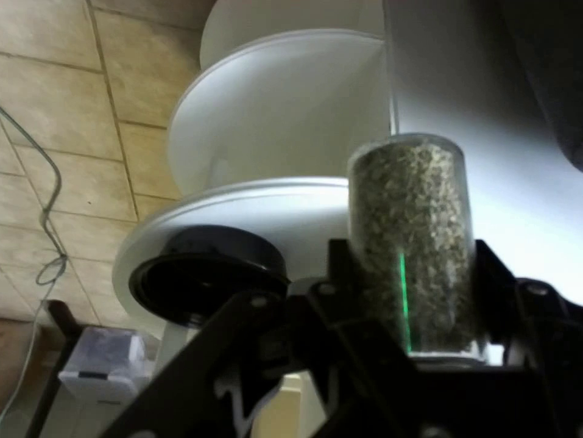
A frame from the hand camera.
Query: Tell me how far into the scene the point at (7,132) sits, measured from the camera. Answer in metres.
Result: 1.294
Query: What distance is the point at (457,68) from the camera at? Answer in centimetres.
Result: 56.4
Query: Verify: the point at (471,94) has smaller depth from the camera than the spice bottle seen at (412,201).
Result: no
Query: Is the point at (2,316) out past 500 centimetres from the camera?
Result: no
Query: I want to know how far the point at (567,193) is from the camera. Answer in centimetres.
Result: 45.5
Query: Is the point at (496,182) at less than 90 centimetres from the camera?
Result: yes
